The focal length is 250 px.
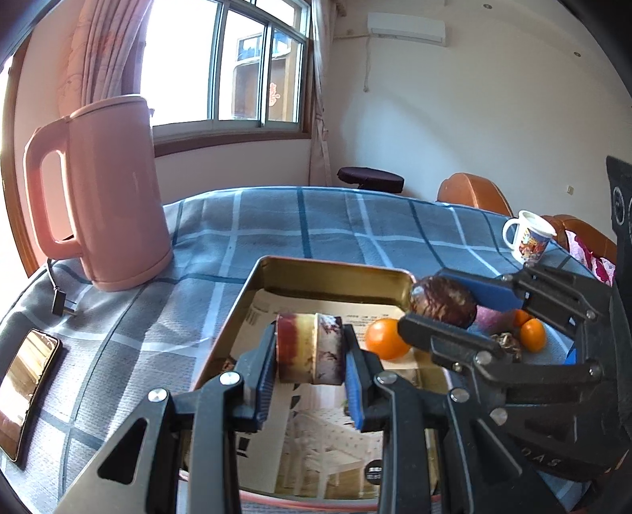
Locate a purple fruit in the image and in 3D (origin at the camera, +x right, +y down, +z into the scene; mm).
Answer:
(491,320), at (179, 61, 195)

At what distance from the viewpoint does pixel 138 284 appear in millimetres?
237

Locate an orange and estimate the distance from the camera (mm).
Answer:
(385, 337), 172 mm

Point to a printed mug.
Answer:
(530, 238)

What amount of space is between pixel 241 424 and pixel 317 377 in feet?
0.125

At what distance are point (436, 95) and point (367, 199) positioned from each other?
2.306 m

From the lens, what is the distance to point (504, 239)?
41.7 cm

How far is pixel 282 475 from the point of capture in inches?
3.88

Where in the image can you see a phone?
(24, 388)

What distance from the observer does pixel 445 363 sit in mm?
89

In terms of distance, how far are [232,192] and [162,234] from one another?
0.149 metres

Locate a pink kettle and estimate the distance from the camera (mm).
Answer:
[112, 189], 194 mm

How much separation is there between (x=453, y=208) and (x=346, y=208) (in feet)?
0.786

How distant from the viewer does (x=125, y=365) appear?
0.462 ft

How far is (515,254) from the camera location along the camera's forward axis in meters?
0.405

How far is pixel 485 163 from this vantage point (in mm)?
1885

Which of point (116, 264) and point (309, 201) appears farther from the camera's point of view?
point (309, 201)

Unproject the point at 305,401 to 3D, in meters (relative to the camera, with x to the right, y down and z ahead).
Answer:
(-0.007, 0.100, 0.148)

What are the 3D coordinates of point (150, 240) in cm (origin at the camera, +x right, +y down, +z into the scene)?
(-20.5, -2.3, 25.3)

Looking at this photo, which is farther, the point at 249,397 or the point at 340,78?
the point at 340,78

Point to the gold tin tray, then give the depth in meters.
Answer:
(327, 272), 0.235 meters

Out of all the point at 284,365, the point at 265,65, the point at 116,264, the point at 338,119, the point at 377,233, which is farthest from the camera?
the point at 338,119

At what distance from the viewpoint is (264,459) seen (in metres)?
0.106
